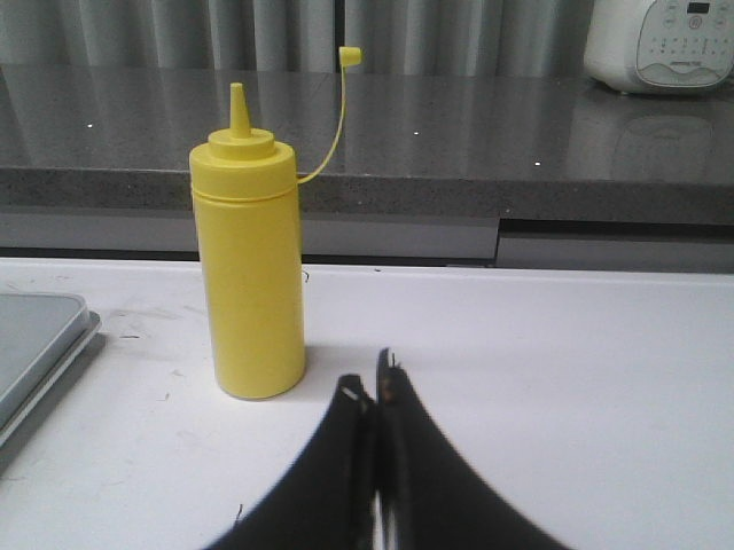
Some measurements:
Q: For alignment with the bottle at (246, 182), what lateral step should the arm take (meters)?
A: left: 0.069
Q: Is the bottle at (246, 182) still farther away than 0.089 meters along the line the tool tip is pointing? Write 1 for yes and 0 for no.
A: 1
